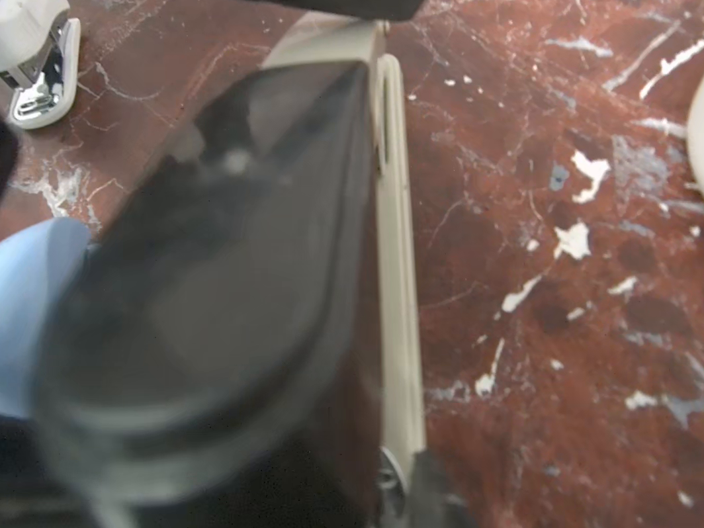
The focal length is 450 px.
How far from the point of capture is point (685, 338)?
0.117m

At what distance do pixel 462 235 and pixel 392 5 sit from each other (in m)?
0.065

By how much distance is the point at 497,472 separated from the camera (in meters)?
0.113

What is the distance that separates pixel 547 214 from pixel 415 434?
70mm

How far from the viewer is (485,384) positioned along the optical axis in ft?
0.392

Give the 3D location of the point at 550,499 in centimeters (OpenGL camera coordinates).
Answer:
(4.5, -5.0, -10.9)

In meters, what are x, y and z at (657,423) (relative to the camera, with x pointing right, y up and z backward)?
(0.072, -0.034, -0.111)

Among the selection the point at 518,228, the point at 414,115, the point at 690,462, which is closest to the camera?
the point at 690,462

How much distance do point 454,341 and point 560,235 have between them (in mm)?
43

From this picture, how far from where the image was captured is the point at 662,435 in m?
0.111

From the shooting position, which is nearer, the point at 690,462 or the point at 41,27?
the point at 690,462

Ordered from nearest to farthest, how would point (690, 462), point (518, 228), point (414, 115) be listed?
point (690, 462) < point (518, 228) < point (414, 115)

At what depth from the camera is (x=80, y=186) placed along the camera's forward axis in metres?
0.168

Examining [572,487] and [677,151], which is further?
[677,151]

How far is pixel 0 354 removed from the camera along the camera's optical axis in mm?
105

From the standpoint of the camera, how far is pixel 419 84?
0.521ft

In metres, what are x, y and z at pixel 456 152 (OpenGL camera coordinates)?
(0.034, 0.035, -0.146)

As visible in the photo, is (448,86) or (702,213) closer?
(702,213)

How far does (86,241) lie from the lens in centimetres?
14.2

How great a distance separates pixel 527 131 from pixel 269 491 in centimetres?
13.2

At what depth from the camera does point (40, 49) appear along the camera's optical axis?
0.580 ft

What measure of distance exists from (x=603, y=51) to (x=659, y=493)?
4.97 inches

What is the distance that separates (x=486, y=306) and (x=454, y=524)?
6.1 centimetres
